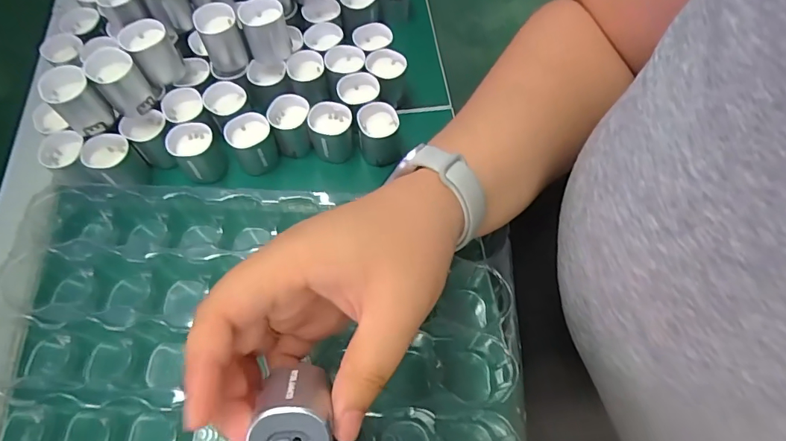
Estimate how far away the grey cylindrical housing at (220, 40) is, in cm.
33.6
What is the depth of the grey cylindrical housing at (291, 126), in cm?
34.1
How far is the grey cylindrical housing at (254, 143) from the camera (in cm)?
33.2
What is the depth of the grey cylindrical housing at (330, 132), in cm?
34.0
